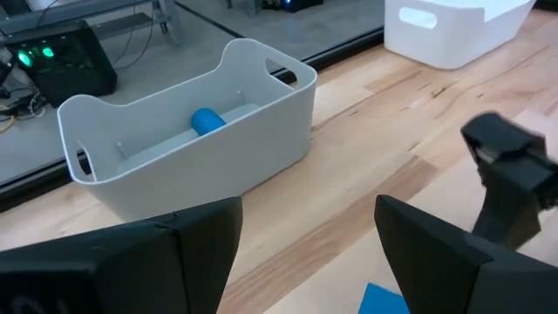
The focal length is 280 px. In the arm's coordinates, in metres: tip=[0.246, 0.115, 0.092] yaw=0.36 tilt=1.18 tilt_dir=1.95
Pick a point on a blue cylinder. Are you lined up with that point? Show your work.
Blue cylinder: at (207, 120)
Going straight down, the gripper lands at: (306, 312)
Gap right in the picture ≈ -0.098 m
Gap up in the picture ≈ 0.192 m
Picture right, in the arm's axes = (cos(yaw), sin(yaw)) = (cos(0.36), sin(0.36)) = (0.936, 0.352)
Picture up, in the arm's axes = (-sin(yaw), cos(yaw)) = (-0.352, 0.936)
Move = gap right · picture right + gap up · picture up = -0.098 · (0.936, 0.352) + 0.192 · (-0.352, 0.936) = (-0.159, 0.145) m
New position = tip + move = (0.246, 0.115) + (-0.159, 0.145) = (0.087, 0.260) m
Length of the move = √((-0.159)² + 0.145²) = 0.215 m
Lined up (within 0.02 m)? 0.215 ≥ 0.02, so no
